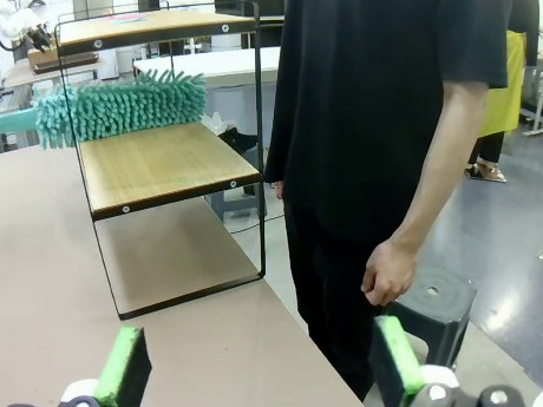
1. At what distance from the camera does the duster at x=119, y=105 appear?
645 millimetres
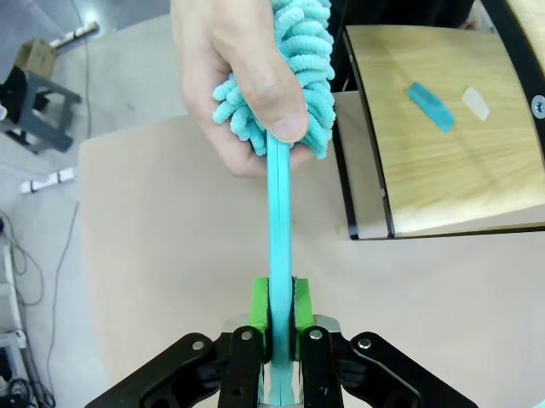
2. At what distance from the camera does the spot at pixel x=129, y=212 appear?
406 millimetres
